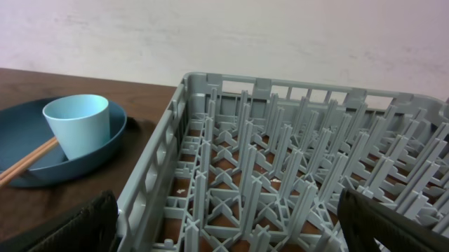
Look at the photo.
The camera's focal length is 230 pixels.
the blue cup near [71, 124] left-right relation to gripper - Left.
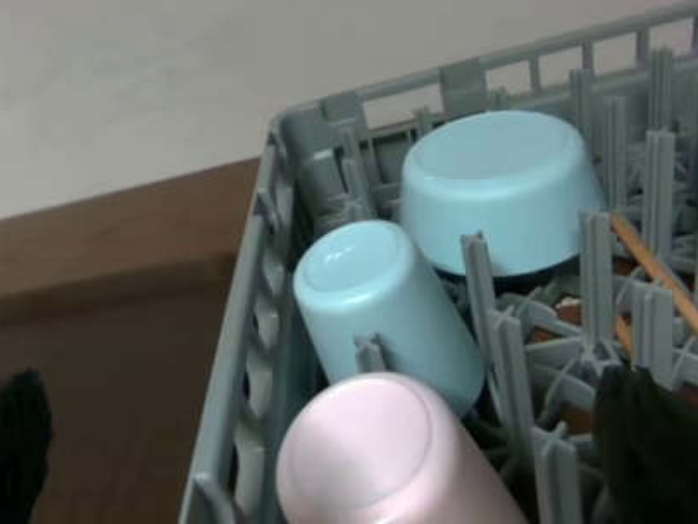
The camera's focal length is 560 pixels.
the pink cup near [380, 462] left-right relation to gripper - Right.
